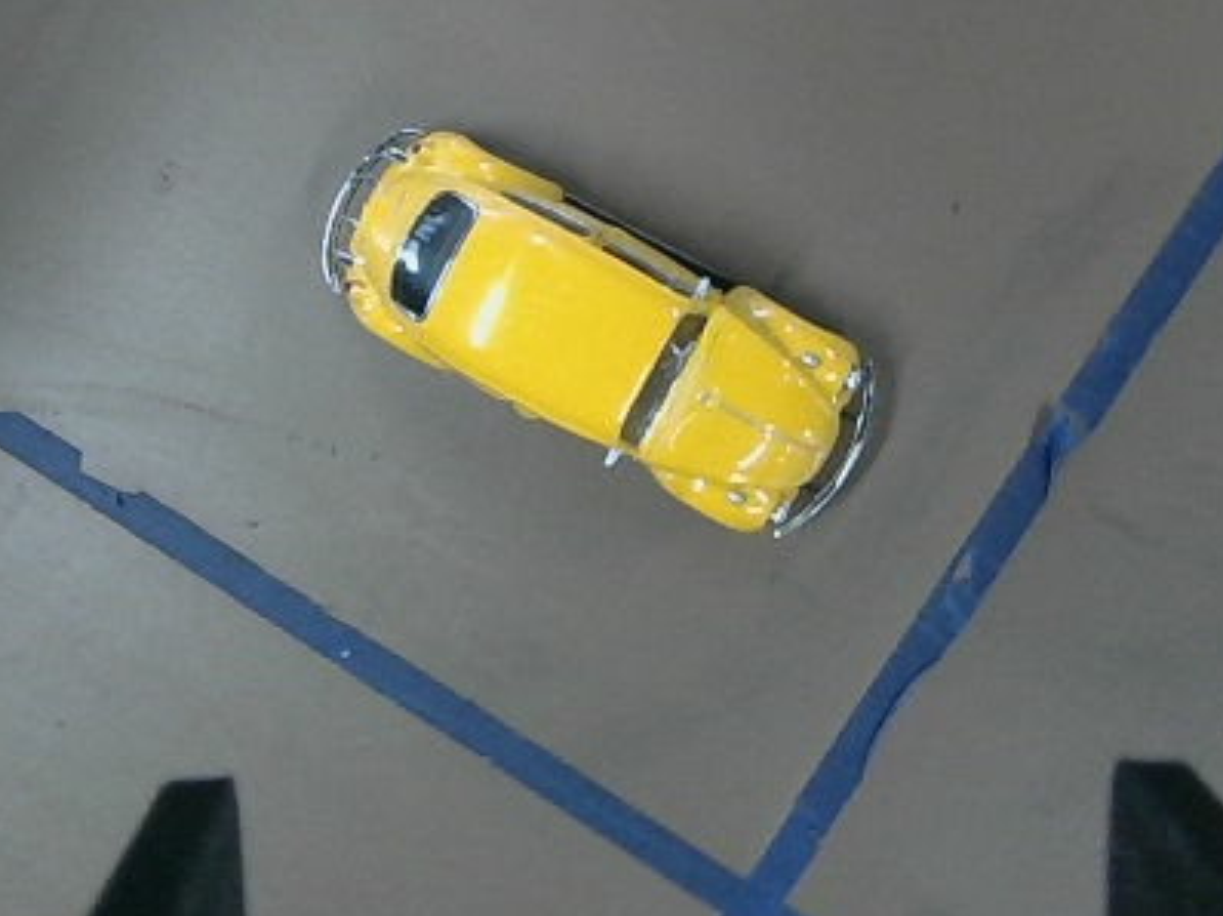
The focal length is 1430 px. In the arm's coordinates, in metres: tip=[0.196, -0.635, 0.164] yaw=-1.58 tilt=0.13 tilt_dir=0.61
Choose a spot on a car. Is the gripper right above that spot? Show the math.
Car: at (600, 333)
Where the gripper would land: (674, 544)
Gap right in the picture ≈ -0.013 m
Gap up in the picture ≈ 0.050 m
Picture right, in the arm's axes = (cos(yaw), sin(yaw)) = (cos(-1.58), sin(-1.58)) = (-0.009, -1.000)
Picture up, in the arm's axes = (-sin(yaw), cos(yaw)) = (1.000, -0.009)
Move = gap right * picture right + gap up * picture up = -0.013 * (-0.009, -1.000) + 0.050 * (1.000, -0.009) = (0.050, 0.013) m
Target = tip + move = (0.196, -0.635) + (0.050, 0.013) = (0.246, -0.622) m
Distance to move = sqrt(0.050^2 + 0.013^2) = 0.052 m
Lined up (within 0.02 m)? 0.052 >= 0.02, so no
